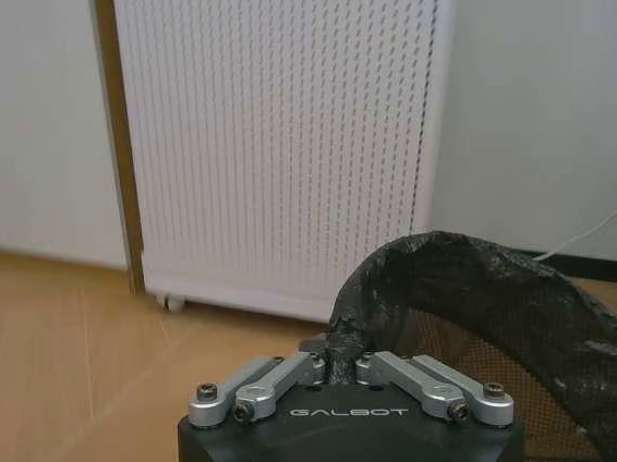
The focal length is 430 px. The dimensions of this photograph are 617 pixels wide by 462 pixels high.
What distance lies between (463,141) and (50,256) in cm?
107.2

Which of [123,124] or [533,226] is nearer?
[123,124]

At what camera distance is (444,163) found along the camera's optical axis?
1165 mm

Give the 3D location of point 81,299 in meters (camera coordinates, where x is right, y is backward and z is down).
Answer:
(-0.517, -0.972, 0.156)

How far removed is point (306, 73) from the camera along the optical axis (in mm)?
674

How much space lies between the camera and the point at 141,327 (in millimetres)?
870

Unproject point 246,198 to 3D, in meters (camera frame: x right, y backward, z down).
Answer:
(-0.110, -0.768, -0.056)

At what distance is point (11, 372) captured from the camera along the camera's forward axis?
28.68 inches

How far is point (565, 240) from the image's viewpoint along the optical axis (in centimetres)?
113.2

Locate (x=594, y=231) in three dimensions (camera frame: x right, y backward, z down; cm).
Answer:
(74.4, -110.2, 0.2)

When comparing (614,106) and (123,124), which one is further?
(614,106)

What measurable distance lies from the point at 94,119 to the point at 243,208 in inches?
14.43

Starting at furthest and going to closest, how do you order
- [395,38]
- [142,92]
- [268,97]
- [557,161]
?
[557,161] > [142,92] > [268,97] > [395,38]

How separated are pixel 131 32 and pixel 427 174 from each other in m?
0.550

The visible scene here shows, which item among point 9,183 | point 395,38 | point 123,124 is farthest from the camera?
point 9,183

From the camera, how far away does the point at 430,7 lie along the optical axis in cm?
60.1

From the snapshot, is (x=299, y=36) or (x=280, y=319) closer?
(x=299, y=36)

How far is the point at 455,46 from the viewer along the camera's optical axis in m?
1.070

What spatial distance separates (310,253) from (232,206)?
16.4 cm

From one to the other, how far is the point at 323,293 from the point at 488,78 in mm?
710

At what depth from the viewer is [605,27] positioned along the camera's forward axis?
3.199ft

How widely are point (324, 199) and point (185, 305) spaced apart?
438mm

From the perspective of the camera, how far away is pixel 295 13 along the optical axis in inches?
25.68
